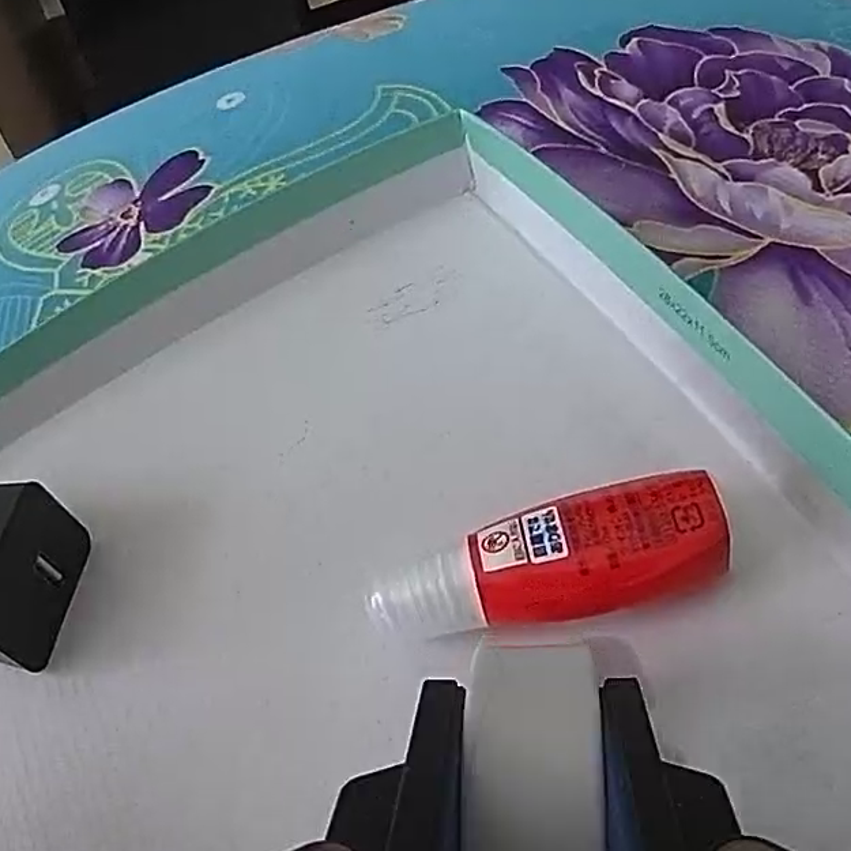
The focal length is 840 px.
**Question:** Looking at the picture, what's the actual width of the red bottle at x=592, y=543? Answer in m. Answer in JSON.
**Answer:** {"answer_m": 0.025}

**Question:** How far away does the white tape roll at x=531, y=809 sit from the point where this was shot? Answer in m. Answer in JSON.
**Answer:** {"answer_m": 0.104}

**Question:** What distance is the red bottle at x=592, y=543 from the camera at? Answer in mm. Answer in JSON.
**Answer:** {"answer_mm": 164}

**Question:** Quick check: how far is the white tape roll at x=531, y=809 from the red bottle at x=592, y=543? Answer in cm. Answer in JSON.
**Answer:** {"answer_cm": 6.9}

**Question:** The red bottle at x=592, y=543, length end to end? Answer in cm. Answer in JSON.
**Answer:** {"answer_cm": 7.6}

